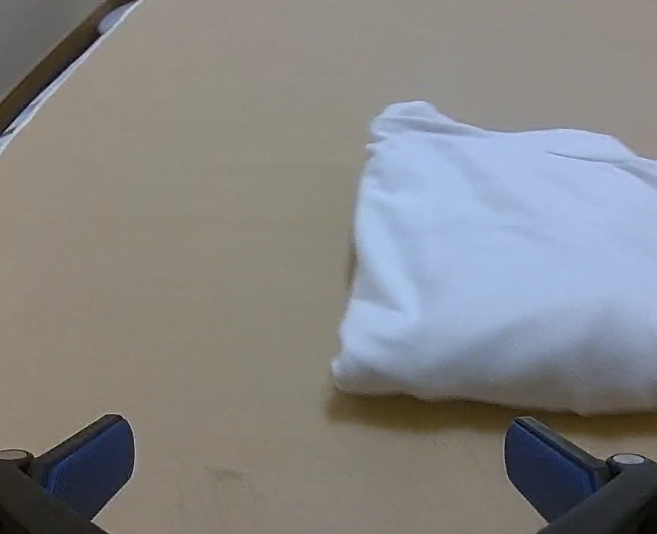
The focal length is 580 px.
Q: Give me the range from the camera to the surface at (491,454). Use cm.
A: approx. 29.3 centimeters
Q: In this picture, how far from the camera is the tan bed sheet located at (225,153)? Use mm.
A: approx. 502 millimeters
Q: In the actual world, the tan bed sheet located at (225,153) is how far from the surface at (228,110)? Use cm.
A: approx. 7.5 centimeters
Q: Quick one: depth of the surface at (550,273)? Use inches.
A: approx. 12.5 inches
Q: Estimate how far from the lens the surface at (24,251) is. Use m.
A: approx. 0.435 meters
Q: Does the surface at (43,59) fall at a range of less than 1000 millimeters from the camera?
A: no
